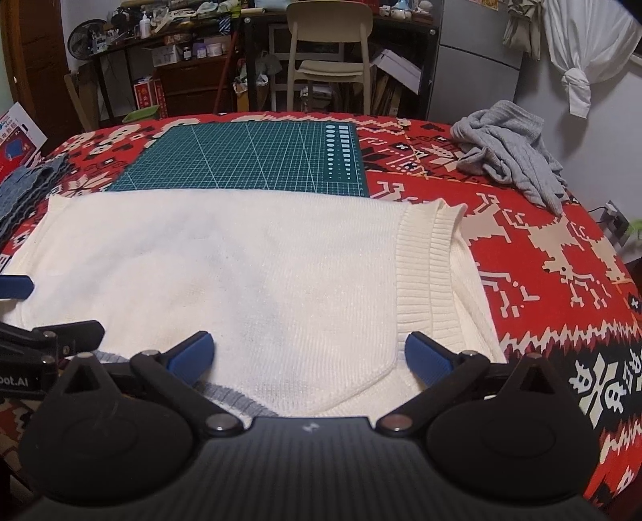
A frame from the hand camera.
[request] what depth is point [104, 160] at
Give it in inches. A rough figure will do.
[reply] 14
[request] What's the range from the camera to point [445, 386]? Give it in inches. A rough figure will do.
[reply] 3
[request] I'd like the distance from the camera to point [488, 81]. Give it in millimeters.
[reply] 1148
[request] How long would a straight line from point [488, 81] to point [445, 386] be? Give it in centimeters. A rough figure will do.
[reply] 173
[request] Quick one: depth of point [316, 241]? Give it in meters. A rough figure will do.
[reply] 0.20
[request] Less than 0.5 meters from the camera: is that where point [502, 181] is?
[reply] Yes.
